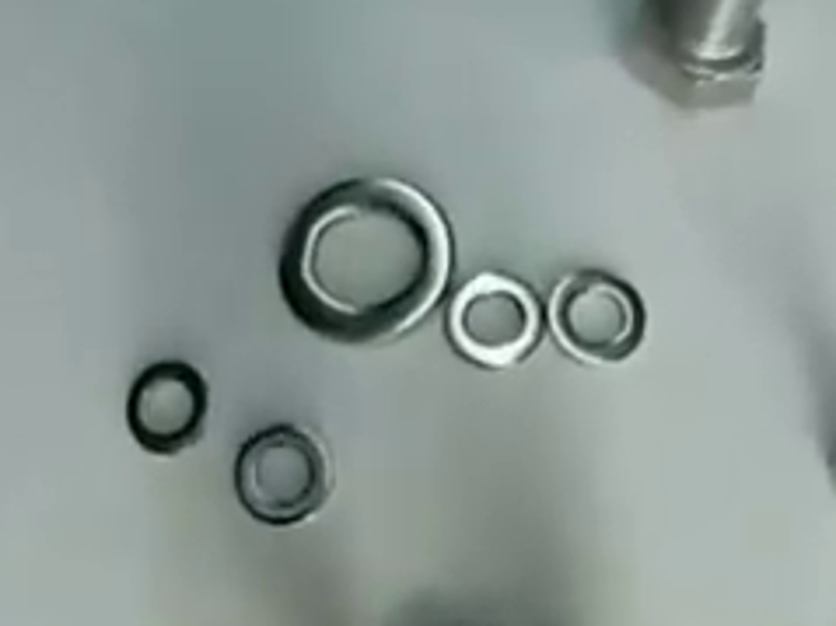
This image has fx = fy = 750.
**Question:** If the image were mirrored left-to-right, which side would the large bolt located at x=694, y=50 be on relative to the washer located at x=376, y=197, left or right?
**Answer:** left

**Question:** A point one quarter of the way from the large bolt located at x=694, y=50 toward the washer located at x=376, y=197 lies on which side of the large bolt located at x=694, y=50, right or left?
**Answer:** left

